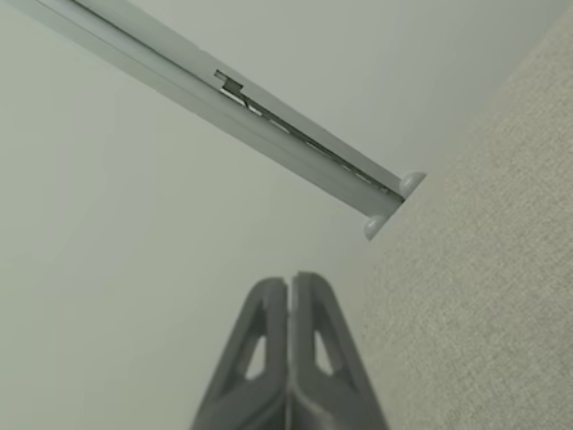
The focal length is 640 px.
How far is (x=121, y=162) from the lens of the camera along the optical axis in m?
0.784

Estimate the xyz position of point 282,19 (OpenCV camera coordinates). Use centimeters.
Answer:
(-0.7, -21.5, 70.5)

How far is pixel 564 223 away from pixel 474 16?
0.485m

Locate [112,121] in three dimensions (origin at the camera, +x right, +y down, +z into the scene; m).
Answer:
(-0.211, -0.112, 0.761)

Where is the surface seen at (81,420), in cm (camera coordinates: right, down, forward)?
(-32.2, 31.9, 97.3)

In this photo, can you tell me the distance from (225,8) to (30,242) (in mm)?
401

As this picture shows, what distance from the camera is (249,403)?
0.077 metres

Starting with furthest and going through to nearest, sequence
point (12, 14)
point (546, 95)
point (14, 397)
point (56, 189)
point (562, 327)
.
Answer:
point (14, 397)
point (56, 189)
point (12, 14)
point (546, 95)
point (562, 327)

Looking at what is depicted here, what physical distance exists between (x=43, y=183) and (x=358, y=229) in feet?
1.325

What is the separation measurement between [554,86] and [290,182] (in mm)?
463

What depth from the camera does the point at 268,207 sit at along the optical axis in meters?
0.812

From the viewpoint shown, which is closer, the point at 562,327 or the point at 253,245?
the point at 562,327

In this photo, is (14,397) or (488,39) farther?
(14,397)

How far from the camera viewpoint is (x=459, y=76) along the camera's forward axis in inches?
28.91

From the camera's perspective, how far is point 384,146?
77.2cm

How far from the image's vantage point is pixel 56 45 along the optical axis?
71.9cm

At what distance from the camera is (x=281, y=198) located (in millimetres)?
807

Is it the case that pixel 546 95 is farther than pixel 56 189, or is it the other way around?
pixel 56 189

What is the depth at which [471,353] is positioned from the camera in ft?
0.935

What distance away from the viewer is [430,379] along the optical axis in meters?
0.300

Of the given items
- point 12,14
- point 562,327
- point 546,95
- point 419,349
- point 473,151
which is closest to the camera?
point 562,327

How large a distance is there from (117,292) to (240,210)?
0.702 ft

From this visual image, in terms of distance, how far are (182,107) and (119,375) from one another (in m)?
0.426
